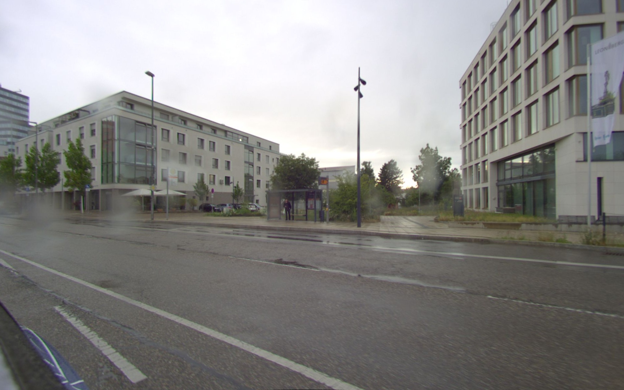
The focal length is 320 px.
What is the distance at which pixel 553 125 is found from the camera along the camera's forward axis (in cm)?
2395

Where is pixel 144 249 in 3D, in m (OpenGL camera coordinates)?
(-5.24, -1.75, -10.44)

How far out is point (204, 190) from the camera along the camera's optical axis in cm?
5036

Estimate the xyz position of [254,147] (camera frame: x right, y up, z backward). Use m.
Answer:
(-12.38, 10.47, -75.75)

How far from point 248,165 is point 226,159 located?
7683 millimetres

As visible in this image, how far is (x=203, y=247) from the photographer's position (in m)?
10.7

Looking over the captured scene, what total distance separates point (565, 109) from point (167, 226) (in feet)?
93.2

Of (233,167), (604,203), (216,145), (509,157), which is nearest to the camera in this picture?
(604,203)

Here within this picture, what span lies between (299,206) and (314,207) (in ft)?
5.16

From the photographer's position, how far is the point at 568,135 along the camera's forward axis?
22272 mm

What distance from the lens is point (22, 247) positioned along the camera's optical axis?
11962mm

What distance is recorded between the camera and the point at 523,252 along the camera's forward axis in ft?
32.8

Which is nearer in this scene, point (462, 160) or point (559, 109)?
point (559, 109)

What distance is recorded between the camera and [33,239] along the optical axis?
48.4ft

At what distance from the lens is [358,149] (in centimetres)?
1703

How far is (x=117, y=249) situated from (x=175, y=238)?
10.7 ft

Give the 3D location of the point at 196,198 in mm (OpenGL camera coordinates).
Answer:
(-17317, -714, -50699)

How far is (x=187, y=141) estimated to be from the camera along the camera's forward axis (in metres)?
54.1

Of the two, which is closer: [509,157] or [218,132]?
[509,157]

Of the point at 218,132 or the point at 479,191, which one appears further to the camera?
the point at 218,132

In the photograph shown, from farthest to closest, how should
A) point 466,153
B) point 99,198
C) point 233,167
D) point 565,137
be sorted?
point 233,167 > point 466,153 > point 99,198 > point 565,137

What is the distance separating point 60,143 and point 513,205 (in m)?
65.7

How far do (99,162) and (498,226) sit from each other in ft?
156
